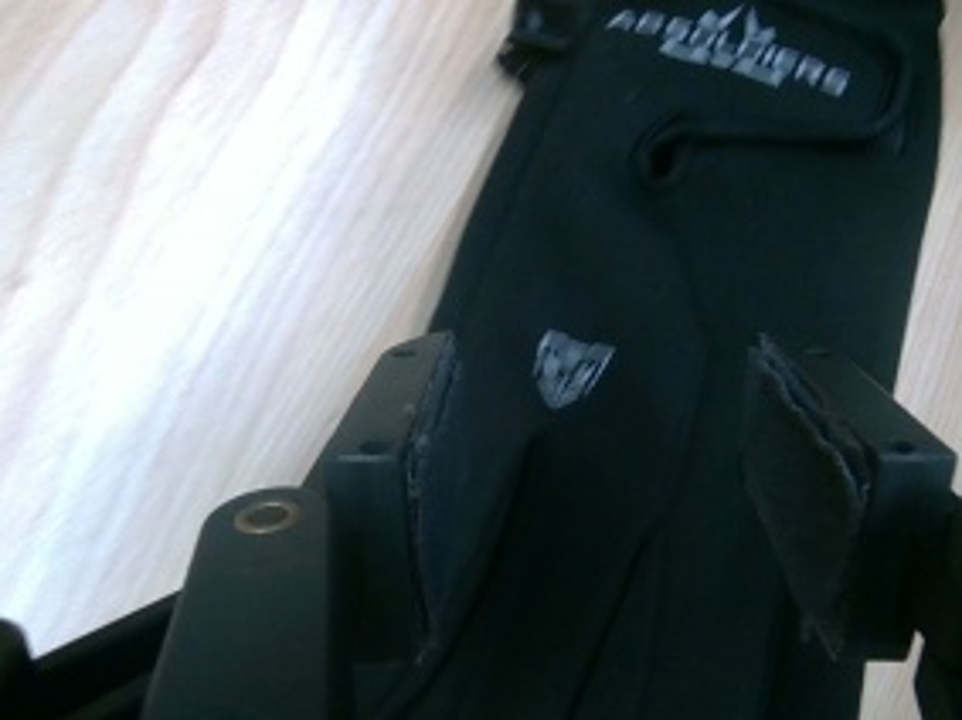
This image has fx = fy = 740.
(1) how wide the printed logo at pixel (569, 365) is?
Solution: 0.012 m
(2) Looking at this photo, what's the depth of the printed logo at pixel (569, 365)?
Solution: 0.150 m
